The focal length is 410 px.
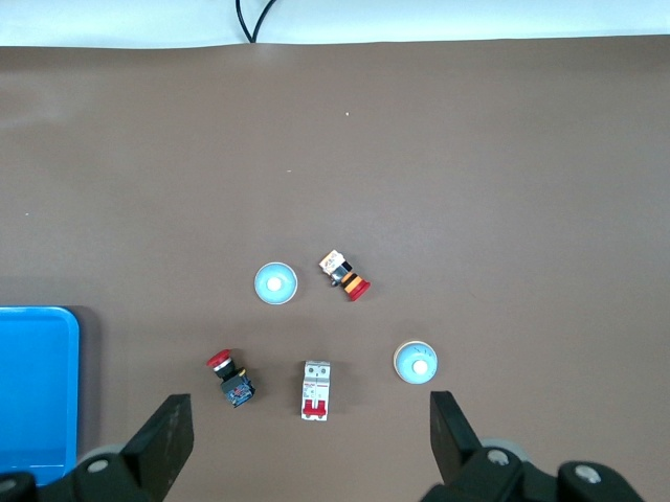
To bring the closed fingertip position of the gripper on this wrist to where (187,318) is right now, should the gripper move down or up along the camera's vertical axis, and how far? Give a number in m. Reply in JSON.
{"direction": "down", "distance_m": 0.040}

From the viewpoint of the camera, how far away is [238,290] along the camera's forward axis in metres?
0.615

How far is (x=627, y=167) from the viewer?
0.634 metres

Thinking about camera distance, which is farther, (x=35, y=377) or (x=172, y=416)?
(x=35, y=377)

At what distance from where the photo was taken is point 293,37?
0.631 m

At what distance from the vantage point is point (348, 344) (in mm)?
616

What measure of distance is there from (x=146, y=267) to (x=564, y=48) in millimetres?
741

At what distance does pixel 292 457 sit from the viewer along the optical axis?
60.8 cm

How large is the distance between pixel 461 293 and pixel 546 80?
1.202 feet

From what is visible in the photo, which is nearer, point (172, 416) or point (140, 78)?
point (172, 416)

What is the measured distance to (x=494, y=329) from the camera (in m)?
0.621

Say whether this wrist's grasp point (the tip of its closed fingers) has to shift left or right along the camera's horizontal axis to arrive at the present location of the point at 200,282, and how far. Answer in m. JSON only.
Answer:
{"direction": "left", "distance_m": 0.197}

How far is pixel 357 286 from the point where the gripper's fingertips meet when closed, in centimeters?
42.8

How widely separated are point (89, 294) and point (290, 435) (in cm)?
37.2

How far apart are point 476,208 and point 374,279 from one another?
19.4 cm

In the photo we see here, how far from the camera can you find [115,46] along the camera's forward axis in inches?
24.66

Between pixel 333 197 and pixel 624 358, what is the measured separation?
51.5 centimetres

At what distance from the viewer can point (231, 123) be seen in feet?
2.051

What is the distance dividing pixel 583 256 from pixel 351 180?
1.252 ft

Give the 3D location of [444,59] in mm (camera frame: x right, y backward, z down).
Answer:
(169, -636, -306)

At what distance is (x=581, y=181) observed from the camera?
63.2 centimetres

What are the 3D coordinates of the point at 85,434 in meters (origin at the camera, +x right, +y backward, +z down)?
(-0.377, -0.600, 0.273)

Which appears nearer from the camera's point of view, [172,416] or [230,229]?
[172,416]

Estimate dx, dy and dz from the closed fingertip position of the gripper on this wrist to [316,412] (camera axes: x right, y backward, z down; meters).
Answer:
(-0.017, -0.379, 0.155)

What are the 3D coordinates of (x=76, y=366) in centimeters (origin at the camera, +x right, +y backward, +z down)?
(-37.3, -57.5, 16.4)
